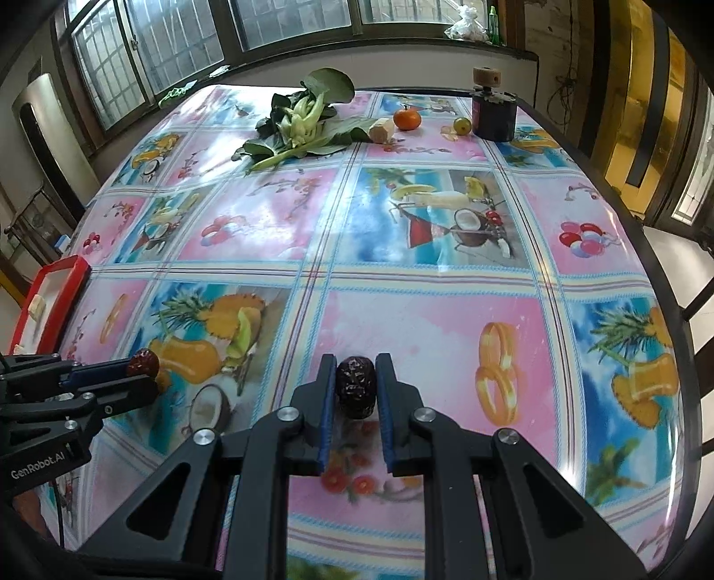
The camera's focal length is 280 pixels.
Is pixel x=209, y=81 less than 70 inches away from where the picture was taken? Yes
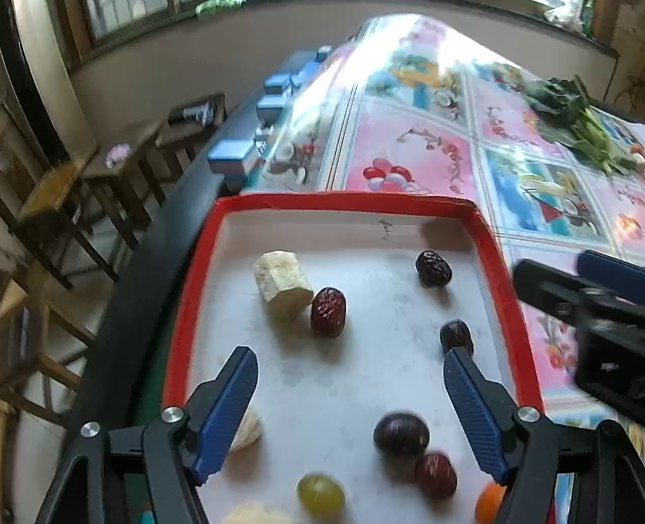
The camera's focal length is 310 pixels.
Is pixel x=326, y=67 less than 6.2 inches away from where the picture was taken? No
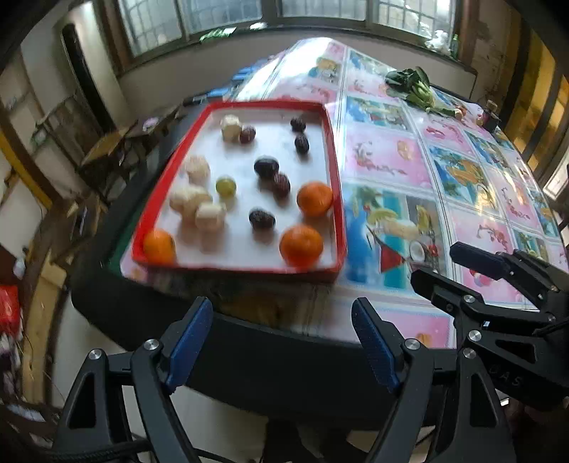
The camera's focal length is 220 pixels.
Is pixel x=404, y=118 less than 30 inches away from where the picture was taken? Yes
